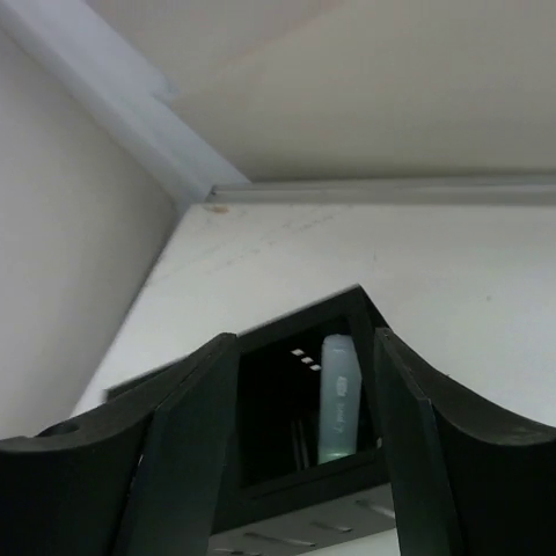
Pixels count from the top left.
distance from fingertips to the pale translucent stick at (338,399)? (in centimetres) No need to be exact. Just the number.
12
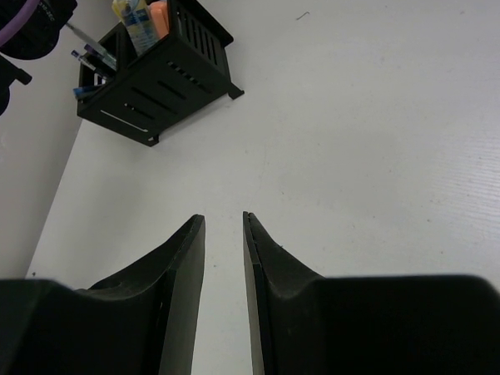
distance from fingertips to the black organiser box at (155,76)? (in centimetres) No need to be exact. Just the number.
30
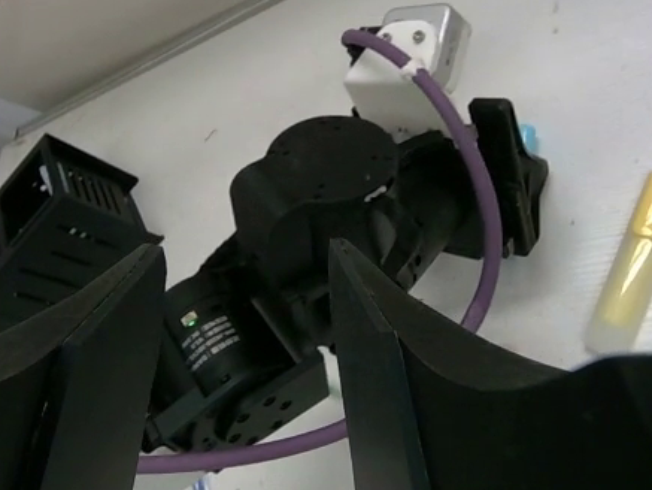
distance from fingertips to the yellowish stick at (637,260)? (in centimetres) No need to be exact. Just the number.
30
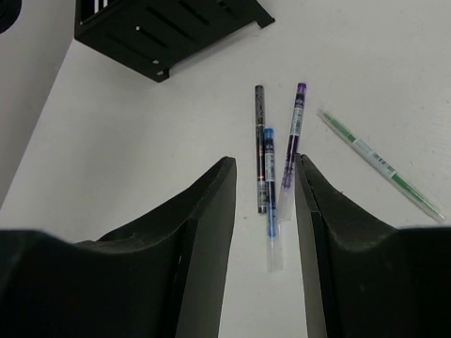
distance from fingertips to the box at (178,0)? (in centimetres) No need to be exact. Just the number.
29
